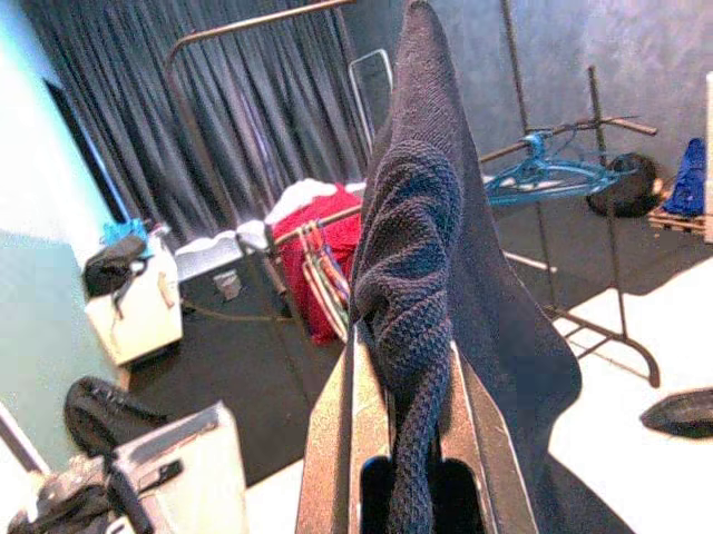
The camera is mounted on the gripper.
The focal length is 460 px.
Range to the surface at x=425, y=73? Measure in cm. Approximately 13.2 cm
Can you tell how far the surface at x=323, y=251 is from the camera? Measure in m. Approximately 1.014 m
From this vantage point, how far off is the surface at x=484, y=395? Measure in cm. Approximately 7.3 cm
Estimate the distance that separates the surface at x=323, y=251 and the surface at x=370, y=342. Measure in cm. Approximately 93.7 cm
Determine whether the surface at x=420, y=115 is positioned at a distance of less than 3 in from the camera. No
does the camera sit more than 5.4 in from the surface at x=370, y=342 No
